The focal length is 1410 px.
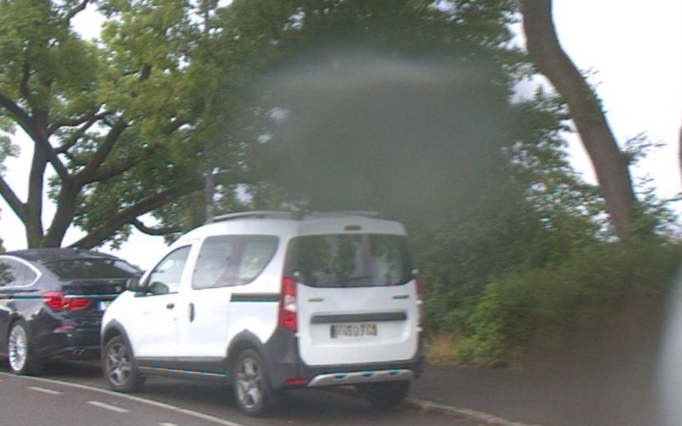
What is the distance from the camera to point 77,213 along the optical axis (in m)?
29.8

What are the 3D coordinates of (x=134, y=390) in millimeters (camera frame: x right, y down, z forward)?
(-2241, 1844, 15196)

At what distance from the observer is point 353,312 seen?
12.9 meters

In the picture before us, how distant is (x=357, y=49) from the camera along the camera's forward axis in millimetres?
21023

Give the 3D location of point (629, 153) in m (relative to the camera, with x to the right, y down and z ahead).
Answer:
(3.19, -0.63, 15.96)

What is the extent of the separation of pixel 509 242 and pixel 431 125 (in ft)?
17.8

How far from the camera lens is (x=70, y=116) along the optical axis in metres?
32.4

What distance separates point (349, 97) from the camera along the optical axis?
69.7ft

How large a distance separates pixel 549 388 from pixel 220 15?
11873mm

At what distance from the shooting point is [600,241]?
58.3 feet

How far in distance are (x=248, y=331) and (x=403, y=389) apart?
65.2 inches

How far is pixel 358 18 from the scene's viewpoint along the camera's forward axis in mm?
19458

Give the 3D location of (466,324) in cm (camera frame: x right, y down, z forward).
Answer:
(157, 134, 1798)

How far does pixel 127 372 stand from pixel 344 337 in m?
3.49

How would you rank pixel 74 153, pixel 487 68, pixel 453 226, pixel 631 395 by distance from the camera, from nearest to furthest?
pixel 631 395 < pixel 453 226 < pixel 487 68 < pixel 74 153

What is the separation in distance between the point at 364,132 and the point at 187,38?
2.92 metres

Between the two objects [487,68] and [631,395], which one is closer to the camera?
[631,395]

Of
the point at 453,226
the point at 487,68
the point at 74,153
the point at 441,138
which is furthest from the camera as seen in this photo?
the point at 74,153

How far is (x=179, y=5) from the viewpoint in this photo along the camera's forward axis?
831 inches

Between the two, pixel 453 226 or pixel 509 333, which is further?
pixel 453 226

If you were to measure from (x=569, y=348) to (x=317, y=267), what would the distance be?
3.33 meters

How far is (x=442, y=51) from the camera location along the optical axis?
23166 mm

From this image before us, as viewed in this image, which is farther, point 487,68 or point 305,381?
point 487,68
